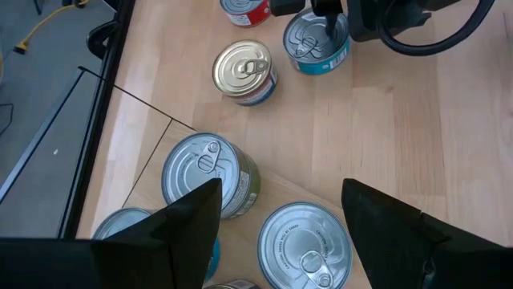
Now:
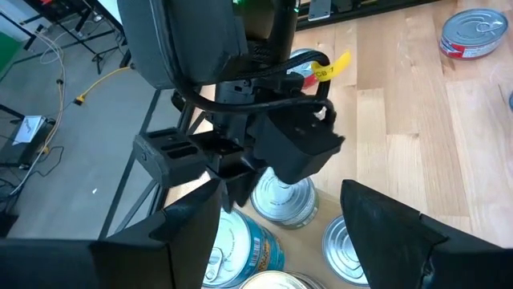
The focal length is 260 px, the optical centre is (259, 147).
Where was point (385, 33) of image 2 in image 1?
out of view
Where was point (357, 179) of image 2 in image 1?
[313, 149]
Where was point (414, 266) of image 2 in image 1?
on the gripper
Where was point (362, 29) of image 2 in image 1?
out of view
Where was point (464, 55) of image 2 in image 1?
out of view
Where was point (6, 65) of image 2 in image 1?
out of view
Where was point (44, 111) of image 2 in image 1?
out of view
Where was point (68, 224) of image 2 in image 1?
[33, 187]
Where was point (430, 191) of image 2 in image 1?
[402, 164]
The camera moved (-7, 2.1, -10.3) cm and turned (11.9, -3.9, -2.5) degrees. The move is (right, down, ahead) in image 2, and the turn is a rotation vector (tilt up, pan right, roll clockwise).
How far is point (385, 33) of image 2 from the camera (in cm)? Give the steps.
In image 1: out of view, so can't triangulate
Depth ≈ 53.2 cm
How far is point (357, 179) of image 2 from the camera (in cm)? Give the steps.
In image 1: (313, 149)
Lens distortion: small
With the camera's turn undone = (313, 149) rotated by (-11.9, 3.9, 2.5) degrees = (332, 207)
Disparity in y = 207 − 179 = 28 px
Pixels from centre = 207 − 147 = 60 px
Depth = (focal length × move down − pixels from centre × move ahead) / disparity = (260 × 2.1 − 60 × (-10.3)) / 28 = (546 − (-618)) / 28 = 1164 / 28 = 41.6 cm
